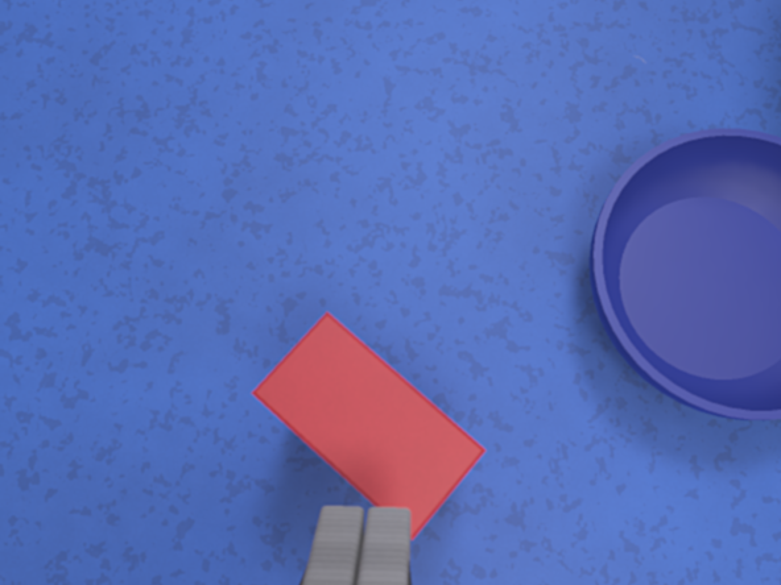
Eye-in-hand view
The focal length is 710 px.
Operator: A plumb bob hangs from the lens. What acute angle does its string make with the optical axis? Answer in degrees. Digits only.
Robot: 14
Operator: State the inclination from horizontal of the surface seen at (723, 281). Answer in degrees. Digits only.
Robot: 0
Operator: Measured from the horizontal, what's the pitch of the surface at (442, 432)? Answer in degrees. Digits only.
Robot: 0
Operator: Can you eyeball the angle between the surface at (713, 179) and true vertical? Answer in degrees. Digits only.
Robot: 47
